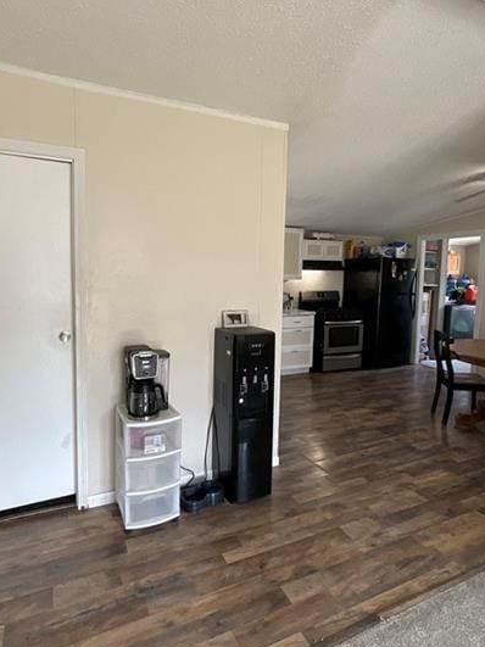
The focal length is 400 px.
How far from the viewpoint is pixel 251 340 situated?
2392 millimetres

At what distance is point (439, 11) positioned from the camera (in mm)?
1920

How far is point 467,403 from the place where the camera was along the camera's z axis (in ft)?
15.4

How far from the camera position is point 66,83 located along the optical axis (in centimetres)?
205

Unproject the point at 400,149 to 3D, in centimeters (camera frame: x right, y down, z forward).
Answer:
(134, -150, 340)

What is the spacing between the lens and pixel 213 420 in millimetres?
2689

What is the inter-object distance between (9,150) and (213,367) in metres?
1.72

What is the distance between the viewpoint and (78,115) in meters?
2.10

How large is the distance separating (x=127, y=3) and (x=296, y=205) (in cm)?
328

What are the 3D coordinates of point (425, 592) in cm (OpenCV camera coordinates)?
(82, 120, 186)

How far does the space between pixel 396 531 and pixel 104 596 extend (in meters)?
1.56

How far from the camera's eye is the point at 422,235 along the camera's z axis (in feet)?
20.9

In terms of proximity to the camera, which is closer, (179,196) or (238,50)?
(238,50)

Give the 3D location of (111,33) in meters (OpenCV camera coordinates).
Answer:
(-0.61, -1.35, 1.77)

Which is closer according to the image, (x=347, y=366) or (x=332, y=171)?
(x=332, y=171)

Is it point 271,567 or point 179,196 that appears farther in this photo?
point 179,196

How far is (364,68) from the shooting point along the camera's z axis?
227cm

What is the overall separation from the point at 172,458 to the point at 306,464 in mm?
1208

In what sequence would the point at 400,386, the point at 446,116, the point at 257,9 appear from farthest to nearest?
the point at 400,386 > the point at 446,116 > the point at 257,9

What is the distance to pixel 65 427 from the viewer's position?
2.34m

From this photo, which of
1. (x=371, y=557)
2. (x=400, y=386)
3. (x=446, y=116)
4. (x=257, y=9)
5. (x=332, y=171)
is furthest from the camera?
(x=400, y=386)

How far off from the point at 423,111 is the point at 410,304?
12.5 ft

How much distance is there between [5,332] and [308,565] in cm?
199
